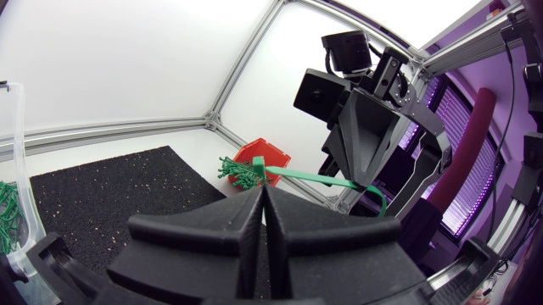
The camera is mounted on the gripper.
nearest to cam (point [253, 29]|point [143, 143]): point [143, 143]
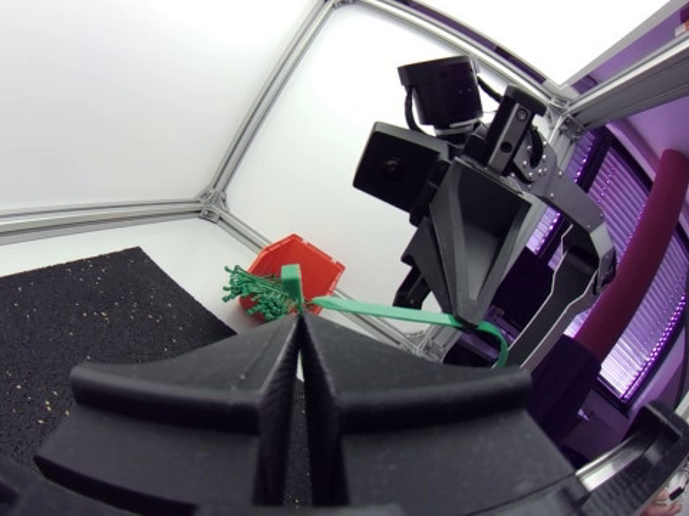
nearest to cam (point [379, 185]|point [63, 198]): point [379, 185]
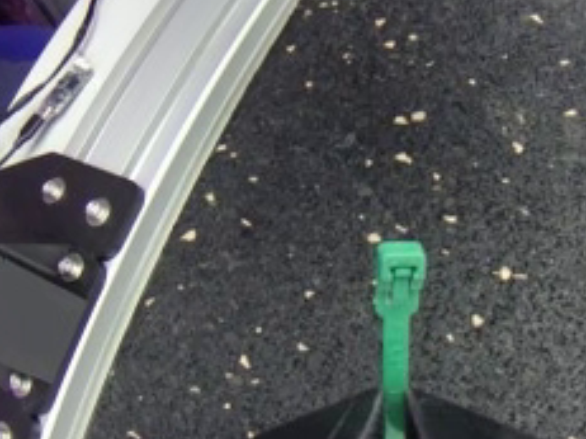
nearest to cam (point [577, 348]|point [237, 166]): point [577, 348]
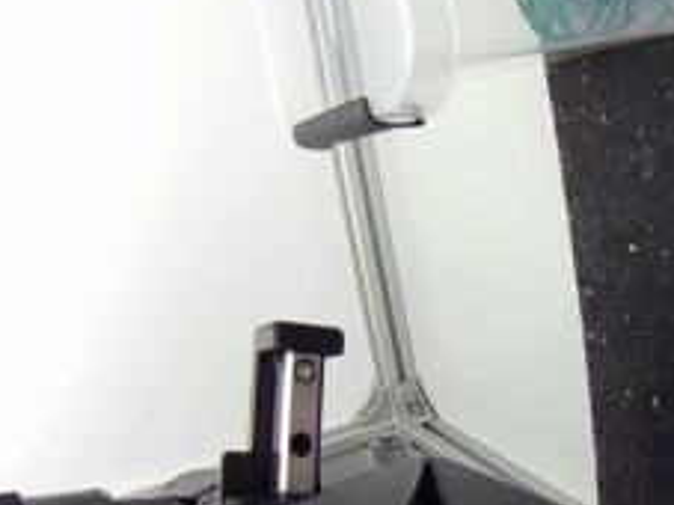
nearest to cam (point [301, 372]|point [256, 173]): point [301, 372]
